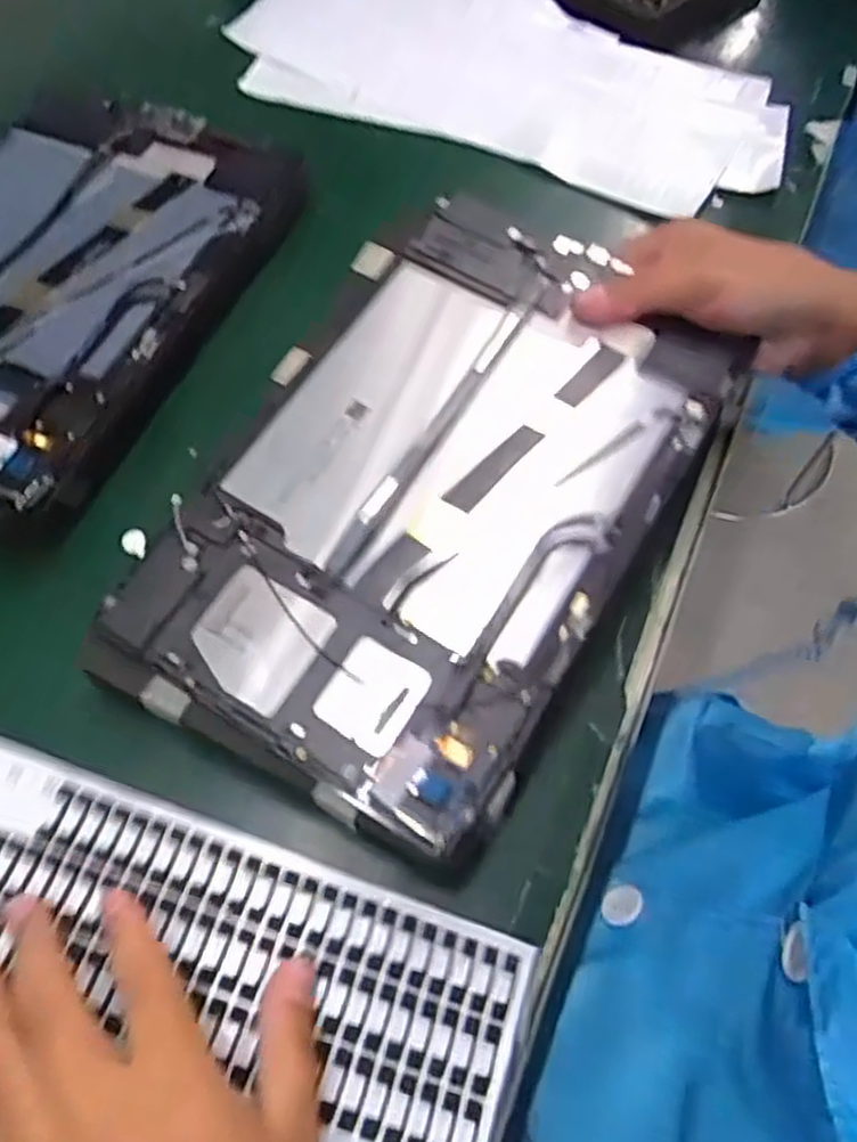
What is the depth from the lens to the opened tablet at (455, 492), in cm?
30.9
